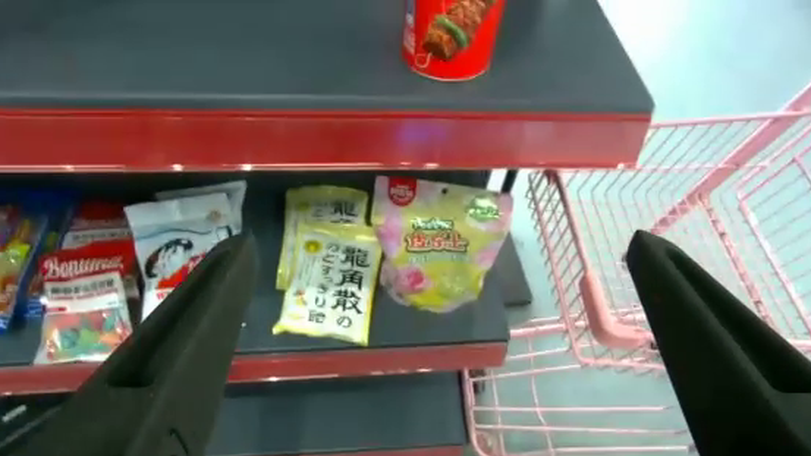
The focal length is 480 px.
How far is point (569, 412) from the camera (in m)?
1.11
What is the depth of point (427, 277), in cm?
66.0
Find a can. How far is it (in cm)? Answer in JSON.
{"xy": [452, 27], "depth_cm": 30.5}
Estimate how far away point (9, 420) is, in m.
0.93
